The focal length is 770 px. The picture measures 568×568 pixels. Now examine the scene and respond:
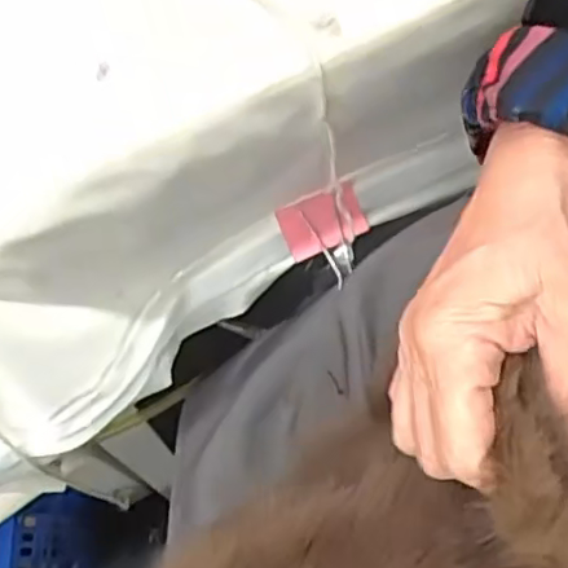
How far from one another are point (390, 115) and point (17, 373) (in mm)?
225

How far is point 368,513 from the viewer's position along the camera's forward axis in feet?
0.836

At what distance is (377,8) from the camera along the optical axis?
47.5cm

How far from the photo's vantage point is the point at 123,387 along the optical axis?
0.414 metres

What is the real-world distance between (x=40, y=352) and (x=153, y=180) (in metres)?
0.097

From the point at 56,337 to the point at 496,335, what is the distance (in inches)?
8.69

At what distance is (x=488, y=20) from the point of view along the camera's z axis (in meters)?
0.363

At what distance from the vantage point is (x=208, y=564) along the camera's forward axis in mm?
275

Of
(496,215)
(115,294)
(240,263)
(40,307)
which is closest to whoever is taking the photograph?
(496,215)

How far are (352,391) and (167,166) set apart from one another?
0.170 m

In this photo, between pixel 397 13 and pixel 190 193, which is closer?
pixel 190 193

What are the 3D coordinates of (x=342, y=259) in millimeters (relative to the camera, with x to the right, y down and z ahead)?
(35, -15, 458)

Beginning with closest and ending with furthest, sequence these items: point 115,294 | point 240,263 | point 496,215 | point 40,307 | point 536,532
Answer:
point 536,532 < point 496,215 < point 40,307 < point 115,294 < point 240,263

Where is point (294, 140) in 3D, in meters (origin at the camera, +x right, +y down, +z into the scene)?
(0.005, -0.069, 0.370)

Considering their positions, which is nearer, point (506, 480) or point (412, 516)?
point (506, 480)

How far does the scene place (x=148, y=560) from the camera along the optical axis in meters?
1.022

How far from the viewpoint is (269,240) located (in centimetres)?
45.0

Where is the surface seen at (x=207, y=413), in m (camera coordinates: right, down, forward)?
(-0.049, 0.083, 0.495)

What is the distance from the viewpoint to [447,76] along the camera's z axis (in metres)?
0.390

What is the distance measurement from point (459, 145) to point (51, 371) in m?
0.272

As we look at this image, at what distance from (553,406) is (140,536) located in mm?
891

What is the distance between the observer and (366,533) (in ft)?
0.817

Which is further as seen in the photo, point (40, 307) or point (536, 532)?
point (40, 307)
